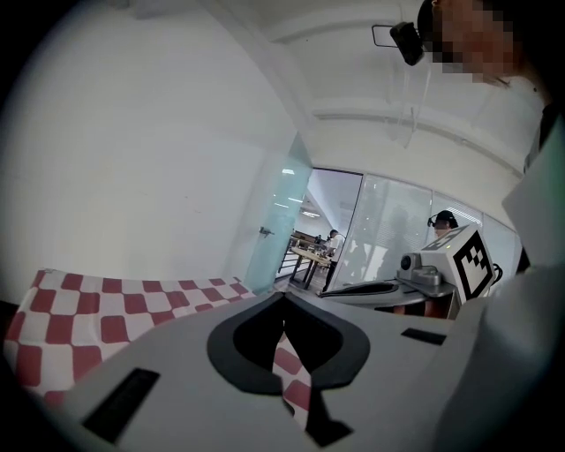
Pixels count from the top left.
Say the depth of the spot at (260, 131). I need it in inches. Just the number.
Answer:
45.4
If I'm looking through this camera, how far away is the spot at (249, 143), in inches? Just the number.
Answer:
43.5
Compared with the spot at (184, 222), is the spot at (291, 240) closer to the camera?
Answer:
No.
